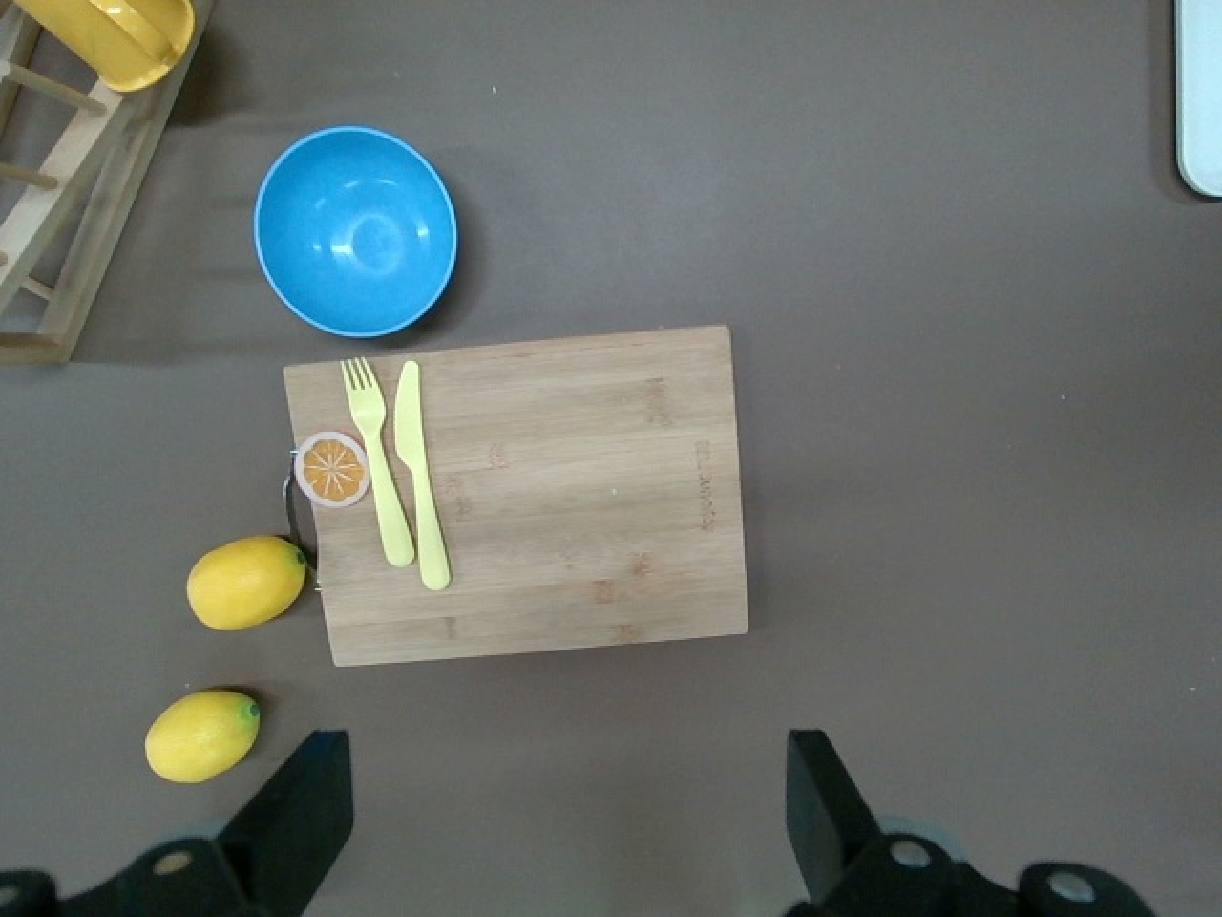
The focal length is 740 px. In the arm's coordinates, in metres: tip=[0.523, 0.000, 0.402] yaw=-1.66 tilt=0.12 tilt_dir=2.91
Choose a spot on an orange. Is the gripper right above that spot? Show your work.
Orange: at (329, 467)
Spot straight below the gripper: (611, 441)
Offset right in the picture ≈ -0.213 m
Offset up in the picture ≈ -0.015 m
Picture right, in the arm's axes = (cos(yaw), sin(yaw)) = (cos(-1.66), sin(-1.66)) = (-0.089, -0.996)
Picture up, in the arm's axes = (-sin(yaw), cos(yaw)) = (0.996, -0.089)
Move = offset right · picture right + offset up · picture up = -0.213 · (-0.089, -0.996) + (-0.015) · (0.996, -0.089) = (0.004, 0.213) m
Target = tip + move = (0.523, 0.000) + (0.004, 0.213) = (0.527, 0.213) m
Length of the move = √(0.004² + 0.213²) = 0.213 m
Lined up (within 0.02 m)? 0.213 ≥ 0.02, so no
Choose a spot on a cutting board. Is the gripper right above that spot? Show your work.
Cutting board: at (583, 453)
Spot straight below the gripper: (611, 441)
Offset right in the picture ≈ -0.021 m
Offset up in the picture ≈ -0.009 m
Picture right, in the arm's axes = (cos(yaw), sin(yaw)) = (cos(-1.66), sin(-1.66)) = (-0.089, -0.996)
Picture up, in the arm's axes = (-sin(yaw), cos(yaw)) = (0.996, -0.089)
Move = offset right · picture right + offset up · picture up = -0.021 · (-0.089, -0.996) + (-0.009) · (0.996, -0.089) = (-0.007, 0.022) m
Target = tip + move = (0.523, 0.000) + (-0.007, 0.022) = (0.516, 0.022) m
Length of the move = √((-0.007)² + 0.022²) = 0.023 m
Lined up (within 0.02 m)? 0.023 ≥ 0.02, so no
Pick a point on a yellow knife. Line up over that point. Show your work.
Yellow knife: at (409, 415)
Spot straight below the gripper: (611, 441)
Offset right in the picture ≈ -0.150 m
Offset up in the picture ≈ 0.023 m
Picture right, in the arm's axes = (cos(yaw), sin(yaw)) = (cos(-1.66), sin(-1.66)) = (-0.089, -0.996)
Picture up, in the arm's axes = (-sin(yaw), cos(yaw)) = (0.996, -0.089)
Move = offset right · picture right + offset up · picture up = -0.150 · (-0.089, -0.996) + 0.023 · (0.996, -0.089) = (0.036, 0.147) m
Target = tip + move = (0.523, 0.000) + (0.036, 0.147) = (0.559, 0.147) m
Length of the move = √(0.036² + 0.147²) = 0.151 m
Lined up before moving (within 0.02 m)? 0.151 ≥ 0.02, so no
